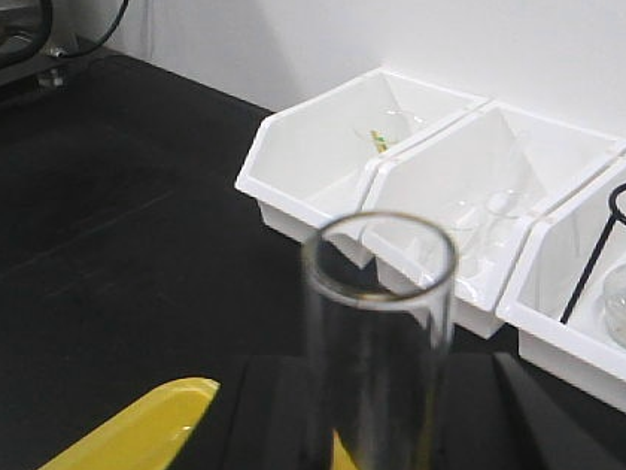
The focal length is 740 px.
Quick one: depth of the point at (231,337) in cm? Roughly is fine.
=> 65
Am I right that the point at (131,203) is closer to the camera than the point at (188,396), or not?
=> No.
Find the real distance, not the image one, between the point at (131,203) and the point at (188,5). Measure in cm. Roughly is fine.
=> 37
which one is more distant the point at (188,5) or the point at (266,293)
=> point at (188,5)
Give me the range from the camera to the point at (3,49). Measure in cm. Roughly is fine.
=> 108
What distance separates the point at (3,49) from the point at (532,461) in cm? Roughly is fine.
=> 113
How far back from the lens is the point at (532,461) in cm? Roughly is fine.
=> 9
